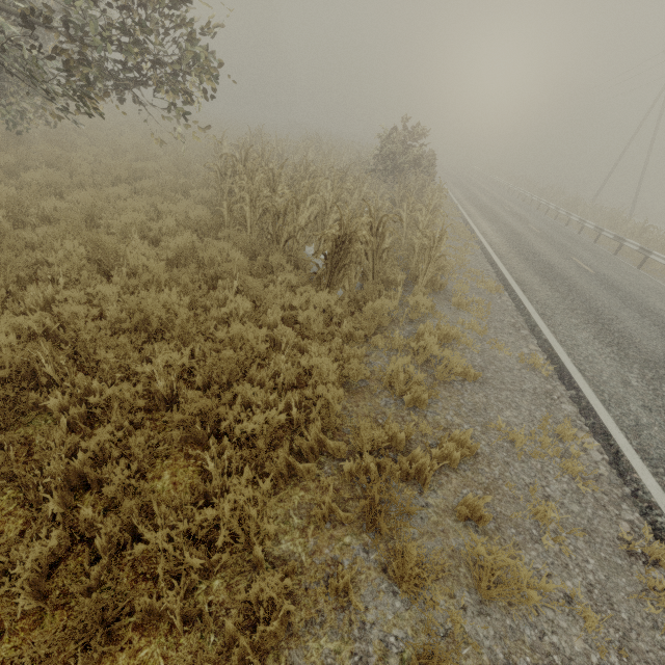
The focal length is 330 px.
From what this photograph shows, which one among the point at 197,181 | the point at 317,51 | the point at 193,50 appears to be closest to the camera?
the point at 193,50

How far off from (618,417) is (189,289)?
683 centimetres

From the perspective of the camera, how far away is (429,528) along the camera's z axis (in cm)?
312

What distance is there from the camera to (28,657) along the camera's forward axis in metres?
1.94

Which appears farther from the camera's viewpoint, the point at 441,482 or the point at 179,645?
the point at 441,482

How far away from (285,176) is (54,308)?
24.8 feet

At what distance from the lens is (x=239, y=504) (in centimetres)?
267

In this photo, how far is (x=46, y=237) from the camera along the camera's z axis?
5910mm

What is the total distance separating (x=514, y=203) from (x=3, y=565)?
3148 cm

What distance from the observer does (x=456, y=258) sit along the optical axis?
10578mm

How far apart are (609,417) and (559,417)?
72 centimetres

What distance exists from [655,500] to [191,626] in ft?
16.0

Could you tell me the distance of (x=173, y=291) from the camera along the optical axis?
15.5ft

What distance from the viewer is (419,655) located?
224cm

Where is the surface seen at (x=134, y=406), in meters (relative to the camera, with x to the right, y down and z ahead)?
(-2.05, 0.77, 3.45)

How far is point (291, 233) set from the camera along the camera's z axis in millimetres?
7484

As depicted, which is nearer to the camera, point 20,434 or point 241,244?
point 20,434

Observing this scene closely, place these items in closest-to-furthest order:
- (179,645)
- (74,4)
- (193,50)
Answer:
(179,645)
(74,4)
(193,50)

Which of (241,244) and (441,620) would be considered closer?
(441,620)

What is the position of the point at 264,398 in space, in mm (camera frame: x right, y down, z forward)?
(-795, 770, 3883)

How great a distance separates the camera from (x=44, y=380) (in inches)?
135
